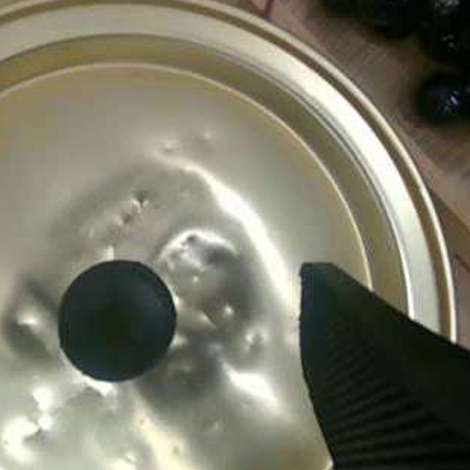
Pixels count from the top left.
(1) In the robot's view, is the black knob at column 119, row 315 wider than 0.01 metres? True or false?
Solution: True.
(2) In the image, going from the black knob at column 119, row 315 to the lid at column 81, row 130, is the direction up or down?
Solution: Up.
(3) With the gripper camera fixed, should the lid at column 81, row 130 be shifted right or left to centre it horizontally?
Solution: Right.
